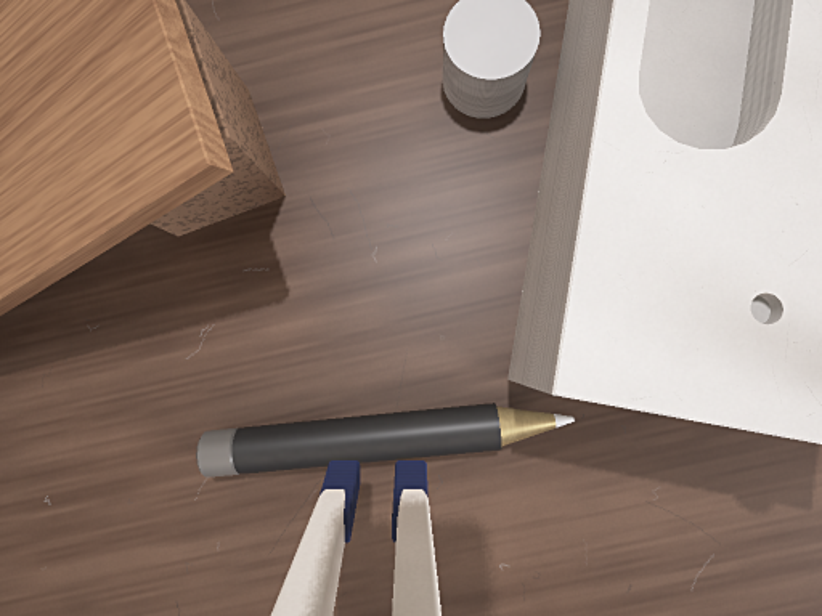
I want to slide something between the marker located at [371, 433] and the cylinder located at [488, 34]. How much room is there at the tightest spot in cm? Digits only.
10.1
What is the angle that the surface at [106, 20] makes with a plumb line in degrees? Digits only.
70
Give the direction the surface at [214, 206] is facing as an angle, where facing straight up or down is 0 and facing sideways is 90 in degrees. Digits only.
90
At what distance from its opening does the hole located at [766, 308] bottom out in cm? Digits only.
0.4
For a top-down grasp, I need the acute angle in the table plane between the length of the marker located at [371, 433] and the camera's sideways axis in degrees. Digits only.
6
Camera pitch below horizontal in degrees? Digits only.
84
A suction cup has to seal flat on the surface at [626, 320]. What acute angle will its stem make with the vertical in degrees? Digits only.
0
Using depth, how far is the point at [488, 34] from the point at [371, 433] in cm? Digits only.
13.1
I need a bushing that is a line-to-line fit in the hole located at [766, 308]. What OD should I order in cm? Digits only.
0.7
